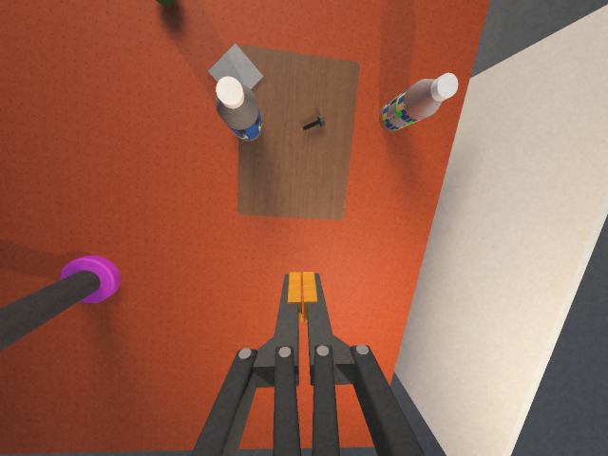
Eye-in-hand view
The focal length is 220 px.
Looking at this photo, what's the depth of the bolt near (318, 122)?
[A] 23.9 cm [B] 71.0 cm [C] 41.2 cm [D] 122.2 cm
[C]
Which sits further from the lens, the bottle near (238, 108) or the tile near (236, 67)?
[A] the bottle [B] the tile
[B]
Is the surface at (373, 136) nearer to the camera than the surface at (550, 0), or the other way round?
[A] the surface at (550, 0) [B] the surface at (373, 136)
[B]
distance camera the surface at (64, 378)
[A] 65.5 cm [B] 46.4 cm
[B]
From where this photo was taken, how far away is the surface at (587, 271)?
[A] 214.0 cm [B] 134.8 cm [C] 339.6 cm [D] 538.9 cm
[B]
depth of the surface at (18, 207)
[A] 39.3 cm [B] 78.4 cm [C] 19.7 cm
[A]
In this picture, how far from the camera is the surface at (499, 43)?
[A] 102.2 cm [B] 146.4 cm
[A]
Find the depth of the surface at (459, 350).
[A] 93.6 cm [B] 62.5 cm [C] 41.8 cm
[B]
